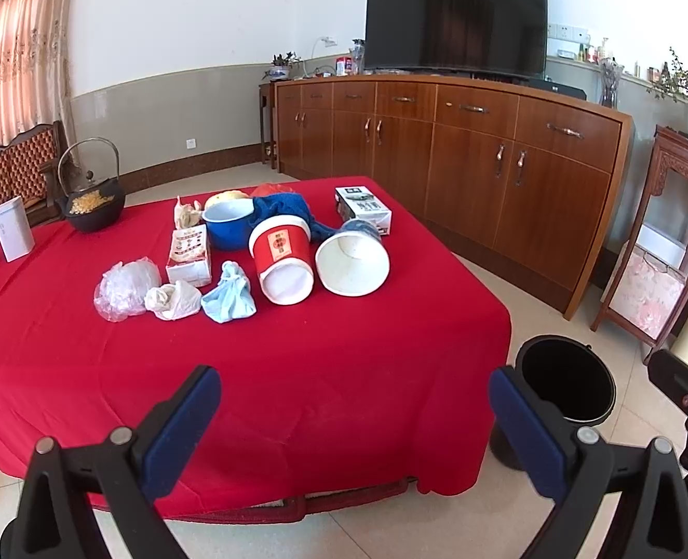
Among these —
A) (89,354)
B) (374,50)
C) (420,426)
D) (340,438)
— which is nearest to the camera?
(89,354)

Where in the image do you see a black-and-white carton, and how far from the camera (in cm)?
[363,208], 44.4 cm

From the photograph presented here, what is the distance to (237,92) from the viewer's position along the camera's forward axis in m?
2.36

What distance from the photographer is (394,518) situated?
0.48 meters

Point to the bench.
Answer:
[32,162]

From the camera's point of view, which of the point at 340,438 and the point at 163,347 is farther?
the point at 340,438

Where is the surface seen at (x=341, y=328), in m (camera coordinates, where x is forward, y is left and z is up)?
(0.294, 0.003, -0.046)

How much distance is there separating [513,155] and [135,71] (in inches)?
107.93

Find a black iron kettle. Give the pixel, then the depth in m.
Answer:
(94,206), 0.466 m

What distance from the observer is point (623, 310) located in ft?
2.65

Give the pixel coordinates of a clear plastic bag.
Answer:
(125, 286)

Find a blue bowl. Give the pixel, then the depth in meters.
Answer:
(228,227), 0.395 meters

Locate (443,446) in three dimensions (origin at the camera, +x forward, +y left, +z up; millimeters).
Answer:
(403, -145, -245)

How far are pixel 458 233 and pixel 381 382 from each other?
3.749 ft

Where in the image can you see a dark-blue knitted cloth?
(285, 210)

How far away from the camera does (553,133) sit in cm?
80.9

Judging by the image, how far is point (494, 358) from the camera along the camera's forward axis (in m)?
0.33

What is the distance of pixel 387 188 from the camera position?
1.57 m

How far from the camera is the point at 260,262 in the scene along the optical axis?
0.32 metres

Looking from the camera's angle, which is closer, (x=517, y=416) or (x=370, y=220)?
(x=517, y=416)

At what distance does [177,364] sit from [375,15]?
6.999ft

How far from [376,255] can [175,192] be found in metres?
2.38

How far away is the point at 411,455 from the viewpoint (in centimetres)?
43.3
